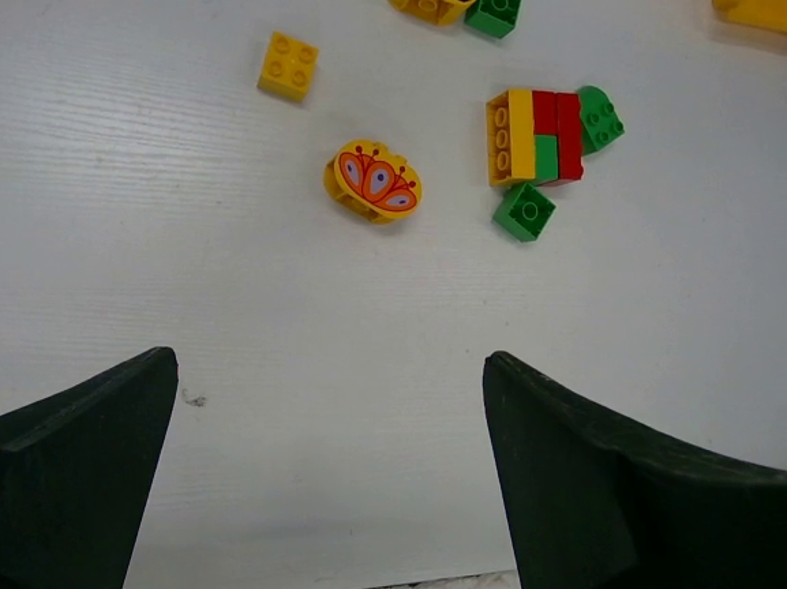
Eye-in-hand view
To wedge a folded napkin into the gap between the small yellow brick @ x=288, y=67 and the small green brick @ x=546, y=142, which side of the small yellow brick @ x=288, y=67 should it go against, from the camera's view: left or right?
right
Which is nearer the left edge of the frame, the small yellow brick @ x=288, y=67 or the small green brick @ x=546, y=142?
the small yellow brick
